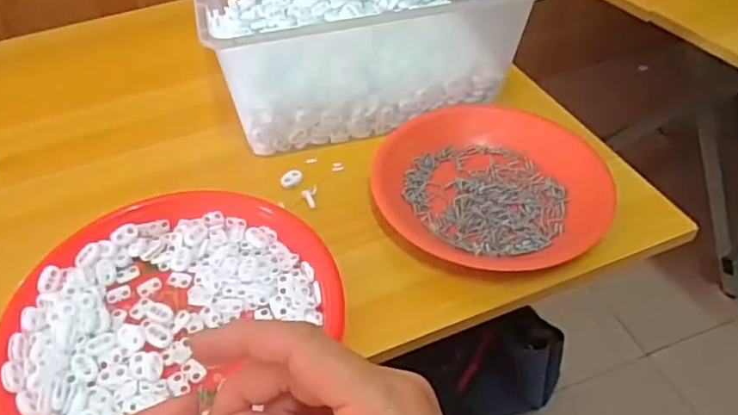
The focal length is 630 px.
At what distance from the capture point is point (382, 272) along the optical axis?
0.506 m

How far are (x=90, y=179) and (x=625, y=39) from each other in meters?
1.235

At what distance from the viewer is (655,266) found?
1098 millimetres

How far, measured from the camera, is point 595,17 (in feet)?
4.734

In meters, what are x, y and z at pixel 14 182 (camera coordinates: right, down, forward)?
(-0.341, -0.024, 0.580)

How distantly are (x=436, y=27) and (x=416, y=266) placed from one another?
0.265 m

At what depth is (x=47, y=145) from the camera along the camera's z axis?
24.56 inches

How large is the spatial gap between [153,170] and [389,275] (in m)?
0.278

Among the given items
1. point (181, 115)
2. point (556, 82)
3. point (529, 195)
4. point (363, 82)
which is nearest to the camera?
point (529, 195)

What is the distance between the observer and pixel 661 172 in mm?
1265

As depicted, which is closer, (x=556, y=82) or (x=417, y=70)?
(x=417, y=70)

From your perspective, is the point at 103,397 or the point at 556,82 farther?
the point at 556,82

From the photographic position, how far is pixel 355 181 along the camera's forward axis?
0.570 metres

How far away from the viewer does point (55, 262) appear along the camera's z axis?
18.73 inches

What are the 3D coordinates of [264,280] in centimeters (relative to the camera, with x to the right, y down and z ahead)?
(-8.1, 5.5, 48.3)

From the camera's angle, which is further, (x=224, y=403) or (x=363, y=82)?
(x=363, y=82)

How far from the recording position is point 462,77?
1.929 ft

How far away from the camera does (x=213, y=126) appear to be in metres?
0.649

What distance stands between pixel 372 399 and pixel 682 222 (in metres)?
0.393

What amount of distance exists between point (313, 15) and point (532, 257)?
1.144 ft

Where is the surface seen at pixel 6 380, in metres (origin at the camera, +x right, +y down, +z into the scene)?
(-0.239, 0.113, 0.407)

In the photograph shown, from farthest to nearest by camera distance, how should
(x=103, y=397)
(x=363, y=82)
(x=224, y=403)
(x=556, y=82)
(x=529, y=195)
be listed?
1. (x=556, y=82)
2. (x=363, y=82)
3. (x=529, y=195)
4. (x=103, y=397)
5. (x=224, y=403)

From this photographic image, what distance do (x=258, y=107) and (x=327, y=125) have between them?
0.067 metres
